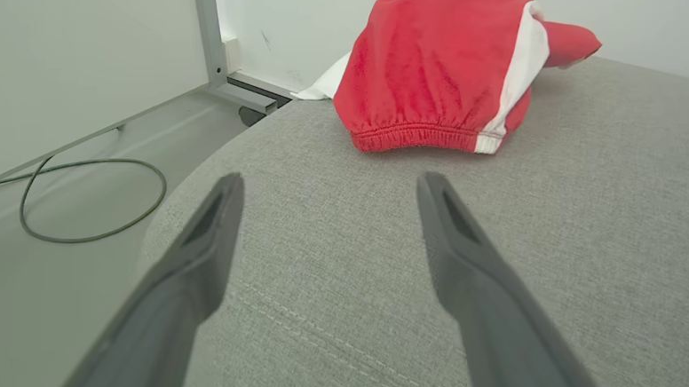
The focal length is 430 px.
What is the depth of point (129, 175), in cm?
87.2
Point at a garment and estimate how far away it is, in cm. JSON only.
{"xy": [439, 67], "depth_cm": 30.1}
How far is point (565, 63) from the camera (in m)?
0.359
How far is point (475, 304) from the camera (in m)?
0.073
